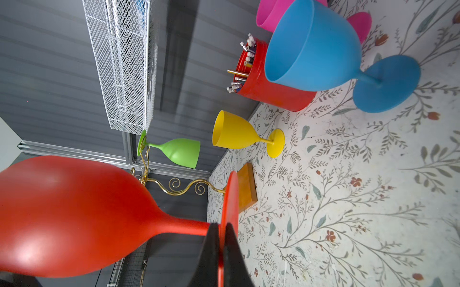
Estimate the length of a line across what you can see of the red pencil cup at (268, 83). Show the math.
Real span ~ 17.7 cm
Edge pixels: (240, 56), (296, 111)
Span in the image = sqrt((296 - 240)**2 + (111 - 56)**2) = 78 px
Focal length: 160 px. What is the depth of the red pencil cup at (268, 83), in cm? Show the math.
Depth = focal length * real span / span in the image = 160 * 17.7 / 78 = 36.3 cm
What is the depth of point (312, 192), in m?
0.30
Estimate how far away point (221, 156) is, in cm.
90.9
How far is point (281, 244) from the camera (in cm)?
34.7
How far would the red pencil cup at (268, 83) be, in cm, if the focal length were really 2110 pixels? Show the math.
Depth = focal length * real span / span in the image = 2110 * 17.7 / 78 = 478.8 cm
